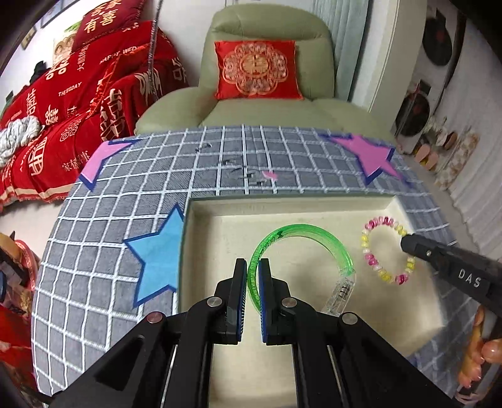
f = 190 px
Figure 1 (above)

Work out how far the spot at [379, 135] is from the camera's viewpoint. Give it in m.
0.568
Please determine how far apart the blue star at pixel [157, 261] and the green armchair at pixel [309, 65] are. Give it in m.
1.124
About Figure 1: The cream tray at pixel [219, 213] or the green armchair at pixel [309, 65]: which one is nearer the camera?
cream tray
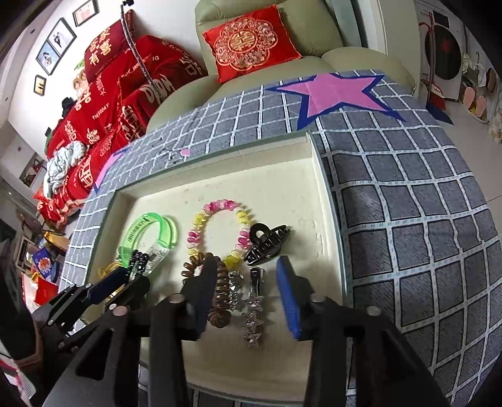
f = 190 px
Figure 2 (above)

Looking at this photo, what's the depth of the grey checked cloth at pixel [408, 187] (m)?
0.132
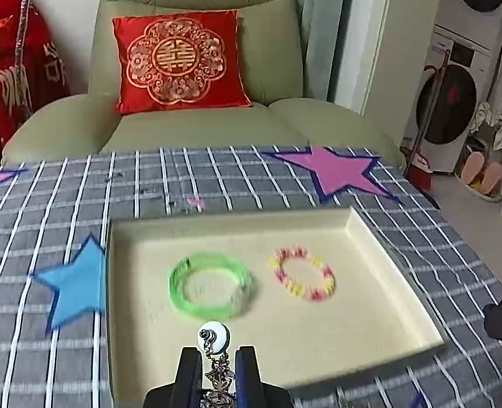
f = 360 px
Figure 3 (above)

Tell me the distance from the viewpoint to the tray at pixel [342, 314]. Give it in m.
0.331
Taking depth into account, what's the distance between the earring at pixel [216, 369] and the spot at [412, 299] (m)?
0.281
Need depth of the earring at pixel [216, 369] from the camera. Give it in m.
0.119
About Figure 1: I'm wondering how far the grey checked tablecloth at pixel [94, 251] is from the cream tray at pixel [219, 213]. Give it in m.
0.179
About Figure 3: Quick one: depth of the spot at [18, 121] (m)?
0.866
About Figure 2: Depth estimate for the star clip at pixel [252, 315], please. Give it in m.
0.129
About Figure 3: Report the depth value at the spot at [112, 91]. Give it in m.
1.119
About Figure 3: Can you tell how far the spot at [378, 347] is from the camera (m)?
0.304
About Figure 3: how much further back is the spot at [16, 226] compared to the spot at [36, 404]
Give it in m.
0.168
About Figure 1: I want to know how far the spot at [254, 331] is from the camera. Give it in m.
0.155
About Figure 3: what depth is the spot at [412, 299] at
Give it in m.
0.333
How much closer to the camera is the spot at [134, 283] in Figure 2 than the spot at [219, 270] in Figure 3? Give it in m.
0.211
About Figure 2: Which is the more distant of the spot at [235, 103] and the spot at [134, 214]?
spot at [235, 103]
